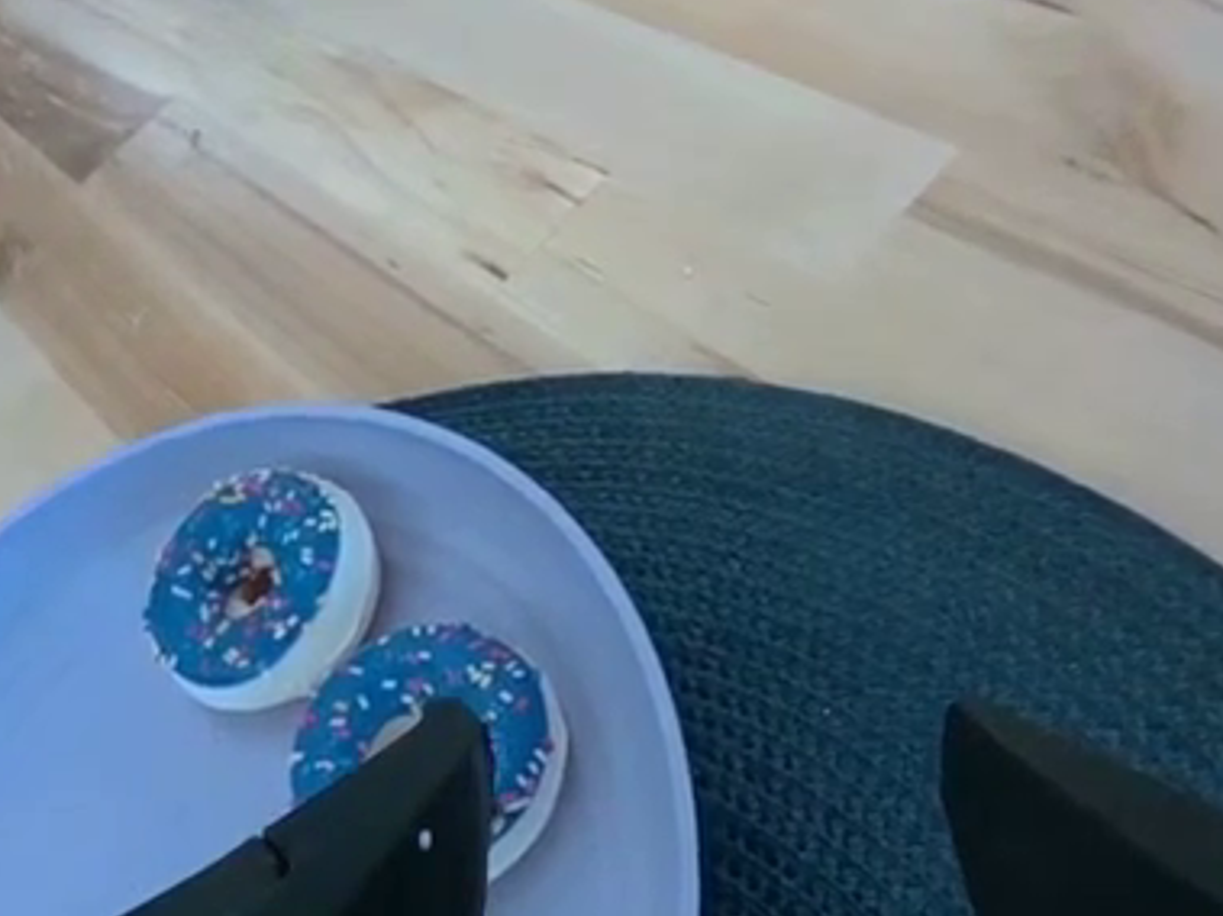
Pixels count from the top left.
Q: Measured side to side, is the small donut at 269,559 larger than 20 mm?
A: yes
